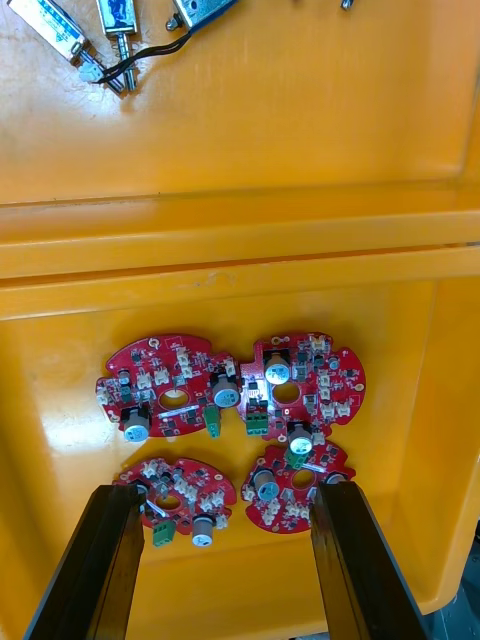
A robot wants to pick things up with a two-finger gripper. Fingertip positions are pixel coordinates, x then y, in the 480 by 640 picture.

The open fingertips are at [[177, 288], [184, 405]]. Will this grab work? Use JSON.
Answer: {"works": false, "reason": "slips"}

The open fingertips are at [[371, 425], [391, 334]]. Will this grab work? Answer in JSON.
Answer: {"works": false, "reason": "misses"}

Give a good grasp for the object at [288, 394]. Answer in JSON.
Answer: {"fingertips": [[229, 438], [240, 333]]}

